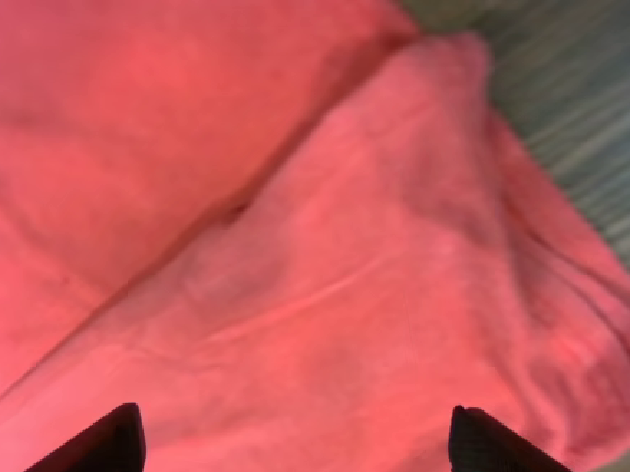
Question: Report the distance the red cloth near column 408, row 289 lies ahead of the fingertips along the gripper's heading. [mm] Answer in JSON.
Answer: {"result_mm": 78}

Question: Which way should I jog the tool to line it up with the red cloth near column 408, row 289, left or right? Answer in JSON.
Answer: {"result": "right"}

